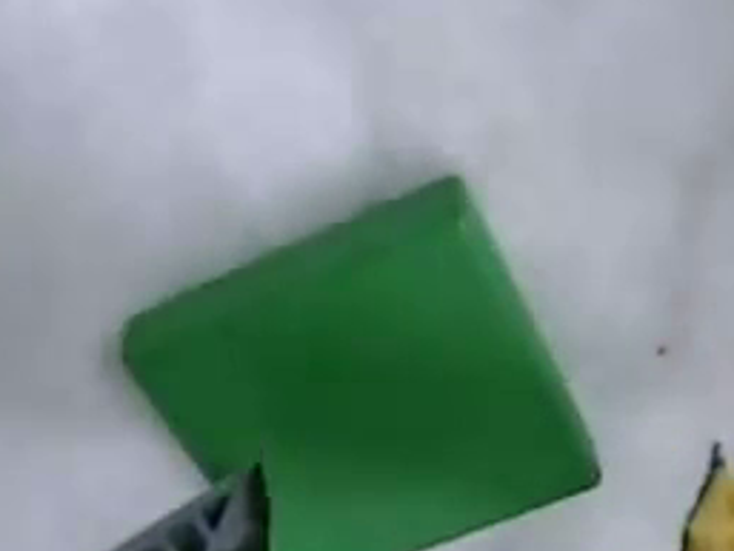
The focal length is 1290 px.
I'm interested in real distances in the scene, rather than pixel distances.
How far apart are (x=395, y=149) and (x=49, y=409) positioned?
0.151 ft

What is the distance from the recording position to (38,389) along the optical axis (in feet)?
0.432

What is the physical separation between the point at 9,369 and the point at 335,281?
3.7cm

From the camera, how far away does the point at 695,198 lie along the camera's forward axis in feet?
0.401

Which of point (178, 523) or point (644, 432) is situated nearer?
point (178, 523)

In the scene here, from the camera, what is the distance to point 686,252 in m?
0.125

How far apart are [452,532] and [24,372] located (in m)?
0.047

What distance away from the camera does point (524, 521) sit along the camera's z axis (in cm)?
14.3

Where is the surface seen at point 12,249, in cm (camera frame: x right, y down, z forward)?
(-3.4, -0.2, 12.3)

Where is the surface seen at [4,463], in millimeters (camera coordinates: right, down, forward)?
(-39, 20, 136)

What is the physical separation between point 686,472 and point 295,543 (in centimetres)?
4.3

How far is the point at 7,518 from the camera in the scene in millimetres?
140

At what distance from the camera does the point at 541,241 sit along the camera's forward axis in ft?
0.407

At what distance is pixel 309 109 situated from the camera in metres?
0.116

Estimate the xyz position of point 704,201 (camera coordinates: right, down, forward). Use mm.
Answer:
(32, -7, 122)

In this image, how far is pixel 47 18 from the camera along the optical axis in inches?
4.38

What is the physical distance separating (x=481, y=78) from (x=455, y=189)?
0.010m

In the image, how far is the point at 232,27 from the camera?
0.368 feet
